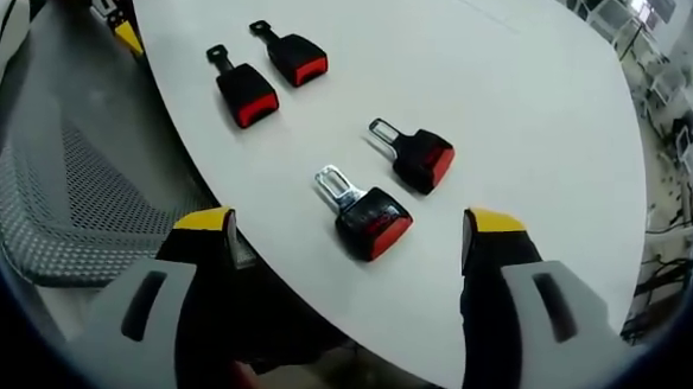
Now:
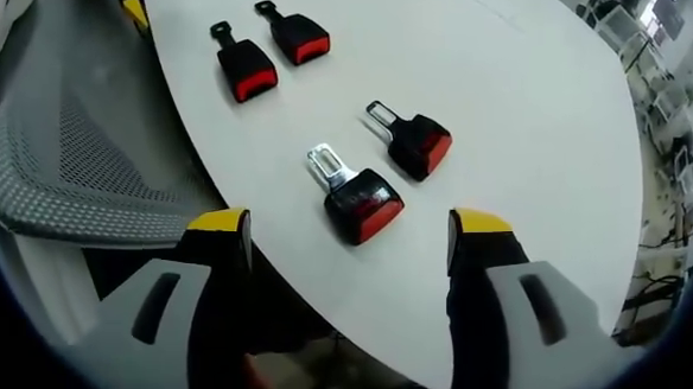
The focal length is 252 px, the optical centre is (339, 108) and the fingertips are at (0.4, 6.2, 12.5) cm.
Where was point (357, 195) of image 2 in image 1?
[367, 214]
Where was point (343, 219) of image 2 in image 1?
[354, 238]
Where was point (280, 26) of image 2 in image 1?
[277, 48]
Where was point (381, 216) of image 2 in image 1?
[391, 232]
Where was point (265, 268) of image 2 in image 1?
[274, 281]
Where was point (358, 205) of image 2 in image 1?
[369, 224]
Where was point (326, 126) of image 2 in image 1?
[330, 146]
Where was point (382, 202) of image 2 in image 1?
[392, 219]
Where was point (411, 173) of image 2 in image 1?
[417, 188]
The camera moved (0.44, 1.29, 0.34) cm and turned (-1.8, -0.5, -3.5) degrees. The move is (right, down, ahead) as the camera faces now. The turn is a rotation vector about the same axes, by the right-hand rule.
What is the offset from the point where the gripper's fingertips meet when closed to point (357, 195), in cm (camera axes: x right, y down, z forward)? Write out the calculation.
Match in image 1: (367, 214)
Lens distortion: too large to triangulate
Depth ≈ 19.1 cm
Right of the camera ≈ 1.4 cm
Down from the camera ≈ 6.9 cm
From the fingertips = (right, down, depth) - fingertips = (1.4, 6.9, 19.1) - (0.4, 6.2, 12.5) = (1.0, 0.7, 6.6) cm
Between the fingers? no
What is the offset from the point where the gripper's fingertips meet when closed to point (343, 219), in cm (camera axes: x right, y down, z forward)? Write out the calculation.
Match in image 1: (354, 238)
Lens distortion: too large to triangulate
Depth ≈ 18.1 cm
Right of the camera ≈ 0.3 cm
Down from the camera ≈ 8.6 cm
From the fingertips = (right, down, depth) - fingertips = (0.3, 8.6, 18.1) - (0.4, 6.2, 12.5) = (-0.1, 2.4, 5.6) cm
Between the fingers? no
